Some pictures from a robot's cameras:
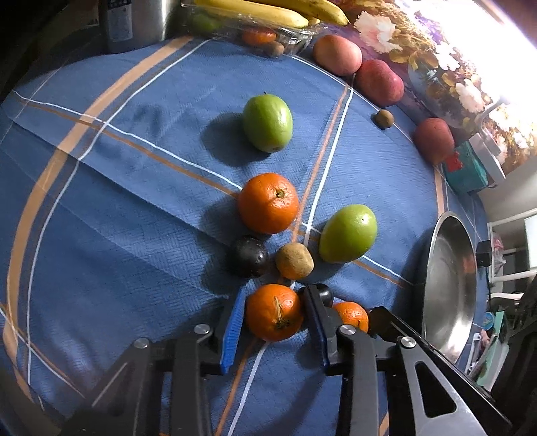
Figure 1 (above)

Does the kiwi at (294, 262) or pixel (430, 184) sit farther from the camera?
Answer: pixel (430, 184)
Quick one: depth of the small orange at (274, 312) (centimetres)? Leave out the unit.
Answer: 10.8
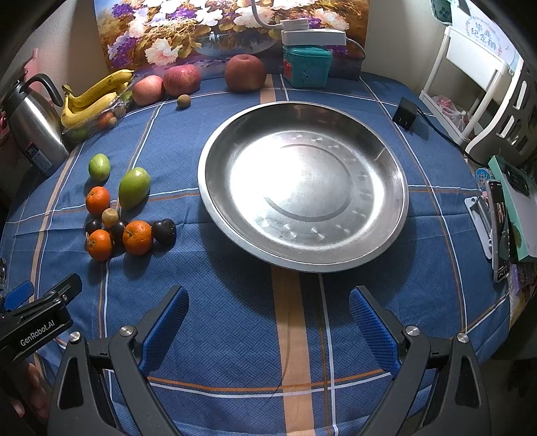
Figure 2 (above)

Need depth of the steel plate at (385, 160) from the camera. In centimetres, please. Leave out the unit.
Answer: 21.5
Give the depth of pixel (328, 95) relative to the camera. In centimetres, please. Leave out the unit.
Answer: 30.9
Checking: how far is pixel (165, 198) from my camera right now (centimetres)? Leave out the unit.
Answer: 22.1
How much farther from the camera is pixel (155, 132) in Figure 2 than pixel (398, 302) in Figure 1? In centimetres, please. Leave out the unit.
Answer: 9.5
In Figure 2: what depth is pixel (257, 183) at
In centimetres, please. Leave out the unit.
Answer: 22.6
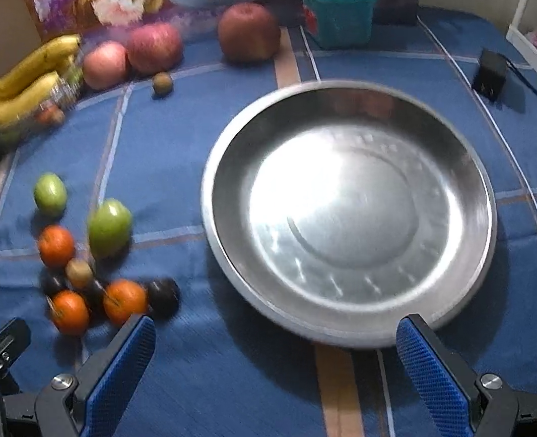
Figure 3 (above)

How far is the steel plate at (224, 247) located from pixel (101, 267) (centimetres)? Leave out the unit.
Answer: 13.5
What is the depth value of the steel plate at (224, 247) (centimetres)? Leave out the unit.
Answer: 21.3
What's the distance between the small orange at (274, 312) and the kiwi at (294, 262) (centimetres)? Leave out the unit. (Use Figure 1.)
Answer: 3.5
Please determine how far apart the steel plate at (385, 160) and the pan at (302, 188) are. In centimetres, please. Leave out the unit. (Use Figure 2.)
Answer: 11.5
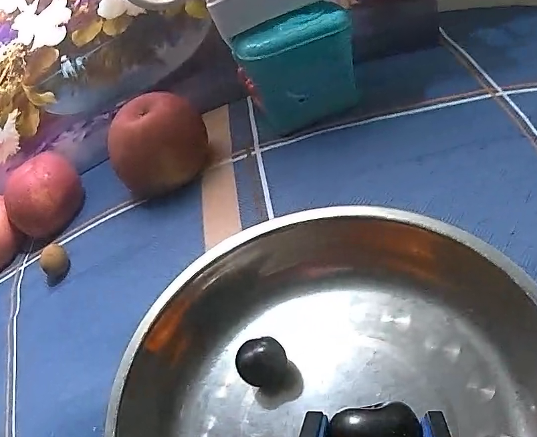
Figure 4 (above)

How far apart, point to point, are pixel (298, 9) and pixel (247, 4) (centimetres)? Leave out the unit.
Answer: 3.8
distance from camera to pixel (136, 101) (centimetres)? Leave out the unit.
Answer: 29.3
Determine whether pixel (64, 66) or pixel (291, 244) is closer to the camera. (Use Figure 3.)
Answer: pixel (291, 244)
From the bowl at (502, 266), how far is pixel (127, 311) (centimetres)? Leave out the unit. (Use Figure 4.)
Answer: 22.4
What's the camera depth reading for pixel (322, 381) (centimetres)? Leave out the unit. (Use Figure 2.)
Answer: 14.3
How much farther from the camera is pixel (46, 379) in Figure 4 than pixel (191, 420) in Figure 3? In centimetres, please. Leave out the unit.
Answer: 7.1
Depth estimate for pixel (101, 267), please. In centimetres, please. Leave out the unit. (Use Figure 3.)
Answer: 25.6
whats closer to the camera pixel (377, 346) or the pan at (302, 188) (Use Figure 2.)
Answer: pixel (377, 346)
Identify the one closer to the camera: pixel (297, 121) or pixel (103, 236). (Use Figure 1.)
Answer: pixel (103, 236)
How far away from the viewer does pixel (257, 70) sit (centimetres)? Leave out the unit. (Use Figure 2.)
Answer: 27.3
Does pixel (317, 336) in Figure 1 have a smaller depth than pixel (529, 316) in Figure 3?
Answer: Yes
